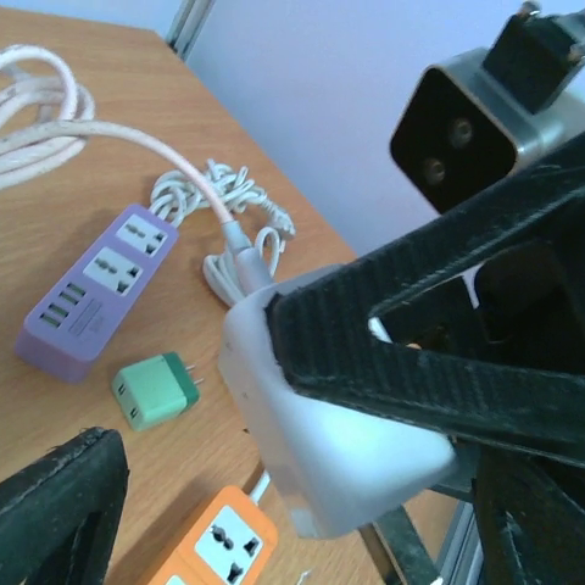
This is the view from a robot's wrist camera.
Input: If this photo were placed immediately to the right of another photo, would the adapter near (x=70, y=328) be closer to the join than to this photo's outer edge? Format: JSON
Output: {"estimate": "yes"}
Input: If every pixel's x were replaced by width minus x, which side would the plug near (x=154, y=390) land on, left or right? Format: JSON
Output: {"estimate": "right"}
